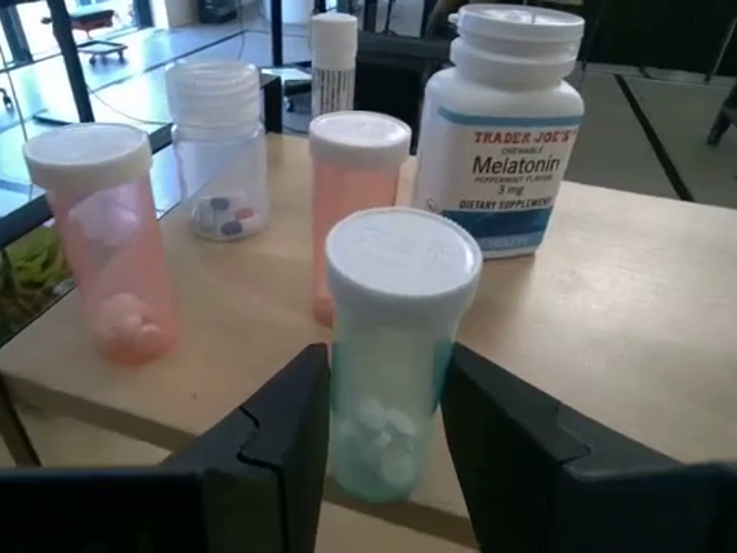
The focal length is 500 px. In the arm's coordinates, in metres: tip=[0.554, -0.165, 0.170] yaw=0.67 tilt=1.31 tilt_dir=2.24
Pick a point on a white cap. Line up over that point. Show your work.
White cap: at (403, 254)
Spot straight below the gripper: (394, 363)
Offset right in the image ≈ 0.000 m
Offset up in the image ≈ -0.005 m (measured parallel to the ground, though from here the point appears above the landing spot)
Image right, in the arm's axes = (cos(yaw), sin(yaw)) = (cos(0.67), sin(0.67)) = (0.784, 0.621)
Image up, in the arm's axes = (-sin(yaw), cos(yaw)) = (-0.621, 0.784)
Move = offset right × image right + offset up × image up = 0.000 × (0.784, 0.621) + (-0.005) × (-0.621, 0.784) = (0.003, -0.004) m
Goal = tip + move = (0.554, -0.165) + (0.003, -0.004) = (0.557, -0.169) m
Length of the move = √(0.003² + (-0.004)²) = 0.005 m
Lined up already (within 0.02 m)? 0.005 < 0.02, so yes
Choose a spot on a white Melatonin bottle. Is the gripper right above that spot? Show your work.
White Melatonin bottle: at (504, 131)
Spot straight below the gripper: (394, 363)
Offset right in the image ≈ 0.041 m
Offset up in the image ≈ 0.079 m
Image right, in the arm's axes = (cos(yaw), sin(yaw)) = (cos(0.67), sin(0.67)) = (0.784, 0.621)
Image up, in the arm's axes = (-sin(yaw), cos(yaw)) = (-0.621, 0.784)
Move = offset right × image right + offset up × image up = 0.041 × (0.784, 0.621) + 0.079 × (-0.621, 0.784) = (-0.017, 0.087) m
Goal = tip + move = (0.554, -0.165) + (-0.017, 0.087) = (0.537, -0.078) m
Length of the move = √((-0.017)² + 0.087²) = 0.089 m
Lined up (within 0.02 m)? 0.089 ≥ 0.02, so no
